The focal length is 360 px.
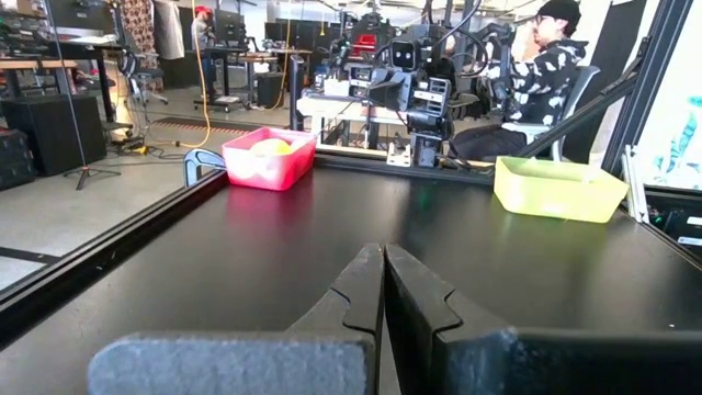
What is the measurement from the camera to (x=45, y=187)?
2551 millimetres

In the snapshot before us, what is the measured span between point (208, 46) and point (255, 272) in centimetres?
493.5

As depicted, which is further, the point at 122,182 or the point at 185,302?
the point at 122,182

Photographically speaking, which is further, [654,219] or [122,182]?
[122,182]

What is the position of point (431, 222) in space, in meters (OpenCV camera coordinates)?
(0.120, 0.033, 0.546)

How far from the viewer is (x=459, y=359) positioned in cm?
5.1

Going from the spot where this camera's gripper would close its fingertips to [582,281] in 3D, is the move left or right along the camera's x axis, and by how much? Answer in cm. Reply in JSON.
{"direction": "right", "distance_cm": 26.3}

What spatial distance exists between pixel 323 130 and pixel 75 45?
2.850 meters

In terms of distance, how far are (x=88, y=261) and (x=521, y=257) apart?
1.665ft

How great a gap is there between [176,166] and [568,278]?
10.779 ft

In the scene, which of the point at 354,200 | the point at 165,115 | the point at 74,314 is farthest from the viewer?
the point at 165,115

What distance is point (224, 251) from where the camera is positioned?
428mm

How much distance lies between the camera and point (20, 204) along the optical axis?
228.0 cm

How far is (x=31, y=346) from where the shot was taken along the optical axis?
0.282 m

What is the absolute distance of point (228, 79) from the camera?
17.319 feet

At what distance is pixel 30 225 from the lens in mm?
2058

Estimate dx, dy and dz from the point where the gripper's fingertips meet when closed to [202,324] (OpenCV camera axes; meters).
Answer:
(-0.145, 0.092, 0.207)

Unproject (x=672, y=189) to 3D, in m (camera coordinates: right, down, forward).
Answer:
(0.650, -0.023, 0.715)

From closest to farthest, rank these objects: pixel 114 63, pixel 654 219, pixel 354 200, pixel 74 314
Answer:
pixel 74 314
pixel 354 200
pixel 654 219
pixel 114 63

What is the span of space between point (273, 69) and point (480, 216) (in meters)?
5.246

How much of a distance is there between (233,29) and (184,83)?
4.098 feet

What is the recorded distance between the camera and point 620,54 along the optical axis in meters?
2.741

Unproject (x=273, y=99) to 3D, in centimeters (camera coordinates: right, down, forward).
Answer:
(-119.3, -151.5, 531.7)

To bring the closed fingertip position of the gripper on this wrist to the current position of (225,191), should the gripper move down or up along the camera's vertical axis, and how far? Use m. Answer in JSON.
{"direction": "up", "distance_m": 0.034}

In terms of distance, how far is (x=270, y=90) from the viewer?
5267mm

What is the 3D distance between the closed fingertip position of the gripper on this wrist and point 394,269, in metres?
0.024

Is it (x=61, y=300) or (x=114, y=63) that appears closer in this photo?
(x=61, y=300)
